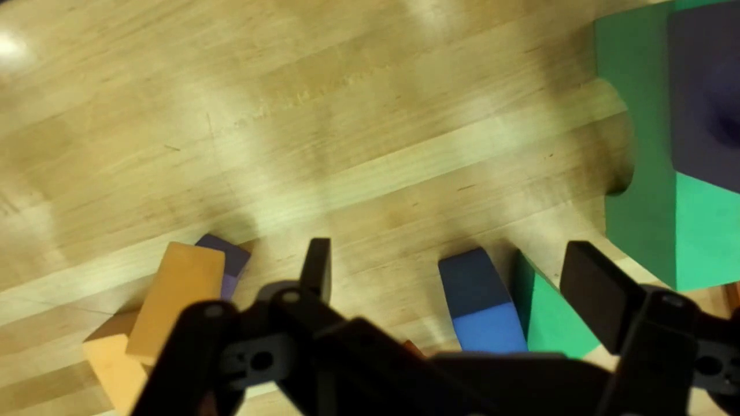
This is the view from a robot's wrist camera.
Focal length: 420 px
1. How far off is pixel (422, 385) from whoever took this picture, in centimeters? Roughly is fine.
8 cm
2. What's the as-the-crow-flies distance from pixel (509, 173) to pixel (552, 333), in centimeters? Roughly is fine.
11 cm
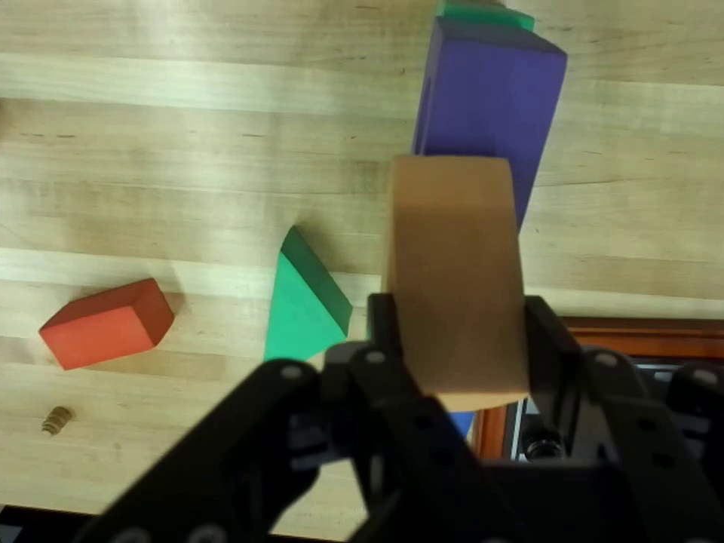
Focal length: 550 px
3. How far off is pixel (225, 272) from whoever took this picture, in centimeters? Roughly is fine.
38 cm
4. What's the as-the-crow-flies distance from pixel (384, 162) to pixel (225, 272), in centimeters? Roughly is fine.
13 cm
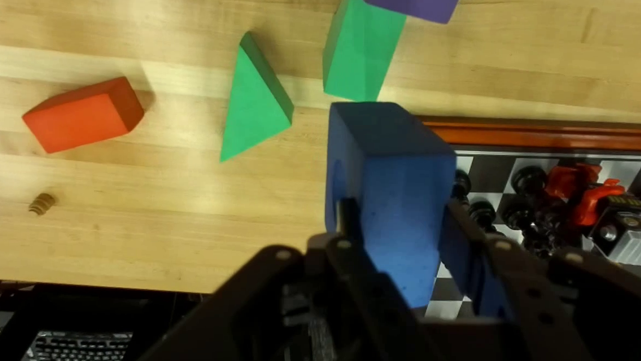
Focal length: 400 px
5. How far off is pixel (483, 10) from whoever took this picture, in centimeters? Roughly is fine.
31 cm
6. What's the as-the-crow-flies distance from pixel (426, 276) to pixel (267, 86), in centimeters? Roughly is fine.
19 cm
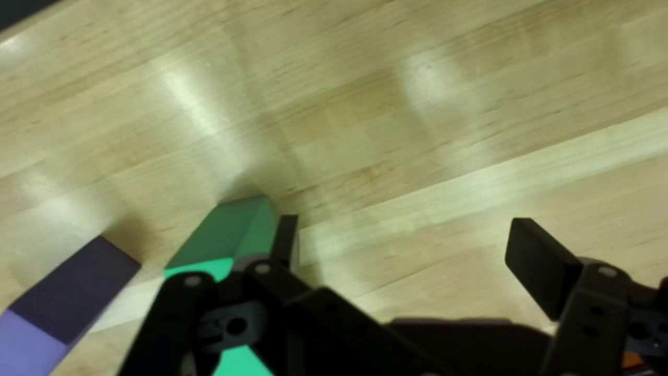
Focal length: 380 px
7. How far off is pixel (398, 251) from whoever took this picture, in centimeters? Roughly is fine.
26 cm
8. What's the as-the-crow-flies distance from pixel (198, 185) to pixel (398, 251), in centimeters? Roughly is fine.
14 cm
